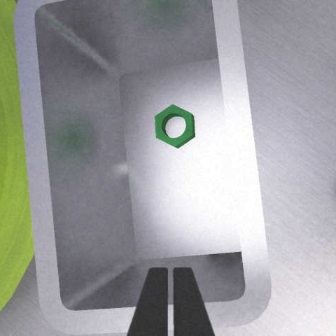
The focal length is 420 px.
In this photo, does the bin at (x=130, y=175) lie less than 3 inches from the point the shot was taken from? no
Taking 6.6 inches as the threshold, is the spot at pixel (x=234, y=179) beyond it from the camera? no
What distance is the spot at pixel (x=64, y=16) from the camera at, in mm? around 126 millimeters
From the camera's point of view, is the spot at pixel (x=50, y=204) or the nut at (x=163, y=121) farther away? the nut at (x=163, y=121)
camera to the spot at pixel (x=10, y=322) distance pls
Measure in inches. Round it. around 8 inches
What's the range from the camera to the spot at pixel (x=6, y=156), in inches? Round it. around 8 inches
